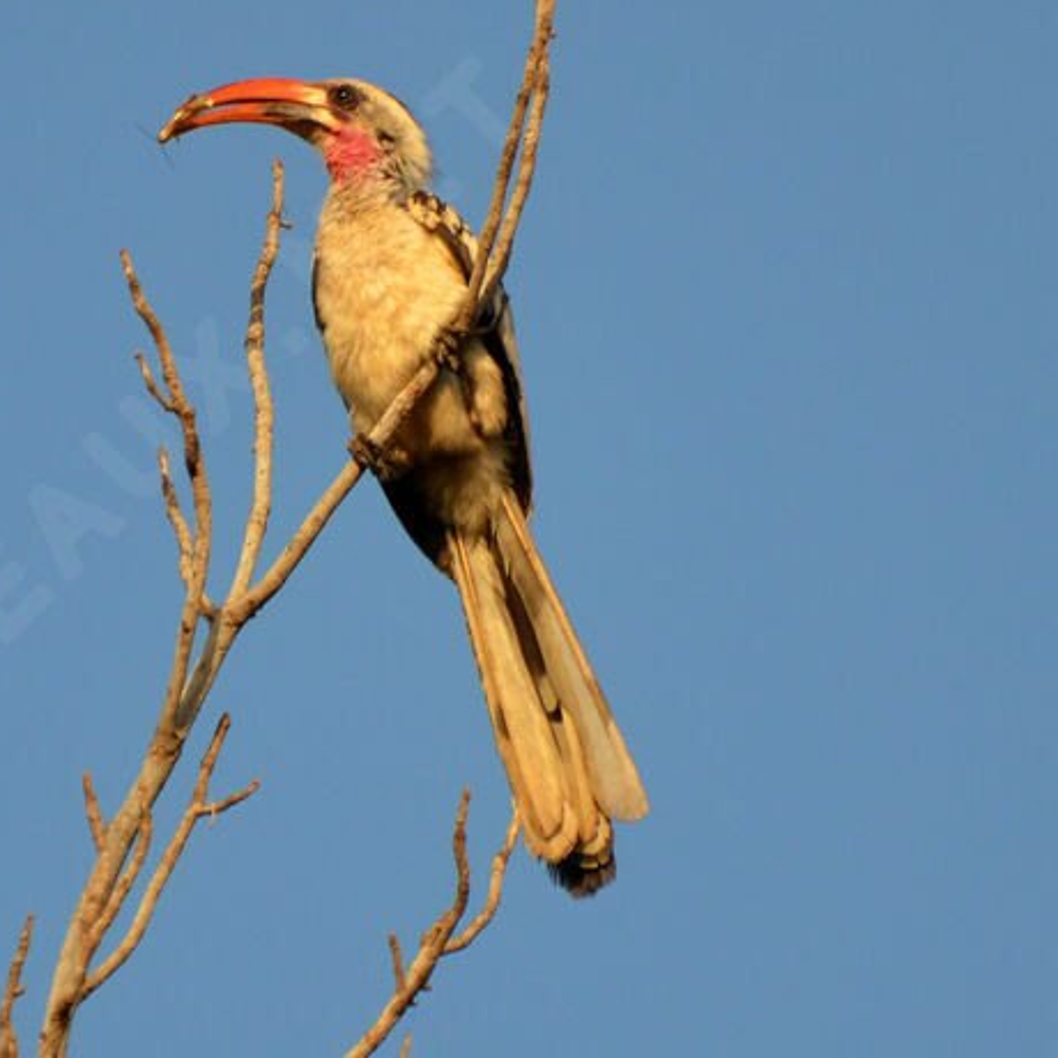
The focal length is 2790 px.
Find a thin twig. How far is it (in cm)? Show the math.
Pixel: (261, 387)
Opposite edges: (242, 589), (274, 162)
Apparent span = √((274 - 242)² + (589 - 162)²) = 428 px
Real span ≈ 15.5 cm
Distance = focal length × real span / apparent span = 2790 × 15.5 / 428 = 101.0 cm
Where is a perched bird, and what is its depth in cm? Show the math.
Pixel: (449, 447)
Opposite edges: (318, 88), (608, 882)
Apparent span = √((608 - 318)² + (882 - 88)²) = 845 px
Real span ≈ 39.3 cm
Distance = focal length × real span / apparent span = 2790 × 39.3 / 845 = 129.8 cm
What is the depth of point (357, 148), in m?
1.41
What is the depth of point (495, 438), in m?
1.30
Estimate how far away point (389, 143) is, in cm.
141.1
